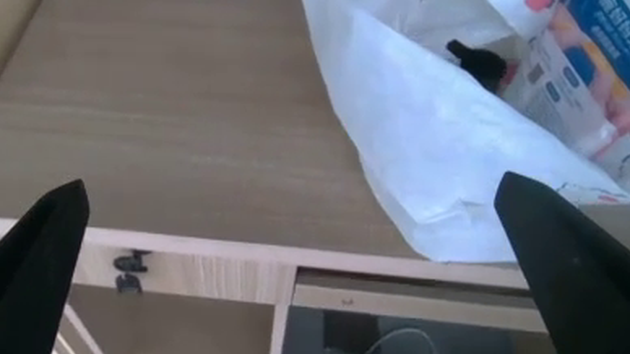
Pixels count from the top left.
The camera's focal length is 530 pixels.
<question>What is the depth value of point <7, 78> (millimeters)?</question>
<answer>I'd estimate 497 millimeters.</answer>
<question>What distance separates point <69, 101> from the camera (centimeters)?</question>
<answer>Estimated at 48.8 centimeters.</answer>
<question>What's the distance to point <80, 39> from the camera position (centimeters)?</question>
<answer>Estimated at 54.3 centimeters.</answer>
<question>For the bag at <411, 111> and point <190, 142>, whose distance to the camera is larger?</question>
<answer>Point <190, 142> is further.</answer>
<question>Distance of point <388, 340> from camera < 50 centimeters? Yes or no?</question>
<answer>no</answer>
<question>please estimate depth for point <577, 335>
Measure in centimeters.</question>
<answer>I'd say 10.5 centimeters.</answer>
